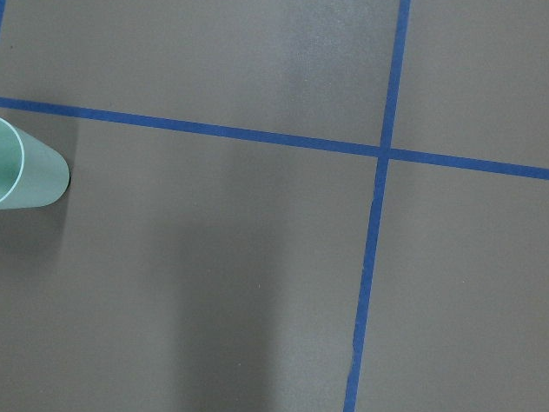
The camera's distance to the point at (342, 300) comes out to 0.37 m.
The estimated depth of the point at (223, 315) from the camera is 0.38 m.
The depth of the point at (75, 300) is 0.39 m.
